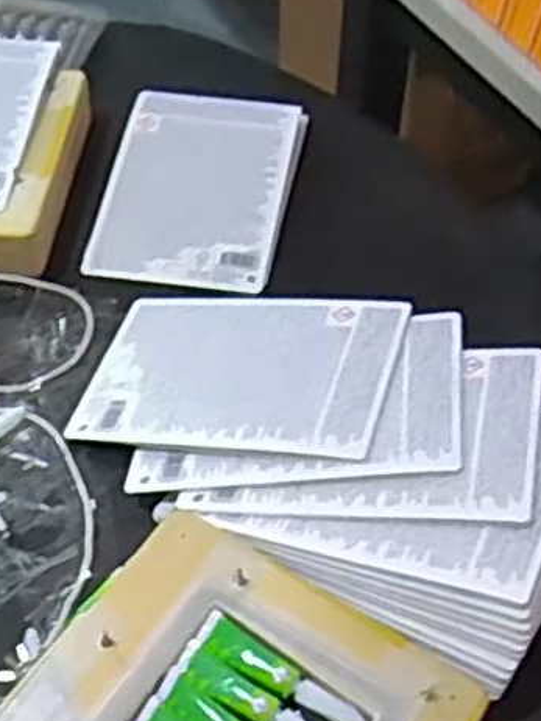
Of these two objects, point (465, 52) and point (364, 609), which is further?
point (465, 52)

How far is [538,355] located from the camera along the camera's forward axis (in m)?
0.517

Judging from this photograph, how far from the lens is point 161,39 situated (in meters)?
0.790

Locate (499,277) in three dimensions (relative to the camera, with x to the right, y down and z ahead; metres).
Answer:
(0.133, -0.047, 0.614)

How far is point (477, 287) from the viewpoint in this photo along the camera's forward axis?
1.982 feet

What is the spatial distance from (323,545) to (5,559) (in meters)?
0.165

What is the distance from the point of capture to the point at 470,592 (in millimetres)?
436

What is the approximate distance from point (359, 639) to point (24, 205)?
338 millimetres

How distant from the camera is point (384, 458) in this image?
49.1 centimetres

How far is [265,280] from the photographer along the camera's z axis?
62.8cm

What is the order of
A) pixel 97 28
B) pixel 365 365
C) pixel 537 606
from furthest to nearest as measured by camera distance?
pixel 97 28 > pixel 365 365 > pixel 537 606

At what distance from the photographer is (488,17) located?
80.3 centimetres

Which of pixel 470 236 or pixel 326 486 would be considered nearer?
pixel 326 486

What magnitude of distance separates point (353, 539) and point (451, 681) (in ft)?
0.249

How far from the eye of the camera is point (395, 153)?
2.292ft

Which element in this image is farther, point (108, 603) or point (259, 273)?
point (259, 273)

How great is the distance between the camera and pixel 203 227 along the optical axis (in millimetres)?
657

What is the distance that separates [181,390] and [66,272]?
0.135m

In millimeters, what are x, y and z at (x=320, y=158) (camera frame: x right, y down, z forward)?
(32, -134, 701)

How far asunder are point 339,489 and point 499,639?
0.335ft

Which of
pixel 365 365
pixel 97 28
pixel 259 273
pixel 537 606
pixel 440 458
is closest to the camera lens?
pixel 537 606

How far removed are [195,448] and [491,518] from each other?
0.154 m

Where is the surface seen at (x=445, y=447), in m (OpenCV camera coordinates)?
(0.082, 0.042, 0.486)
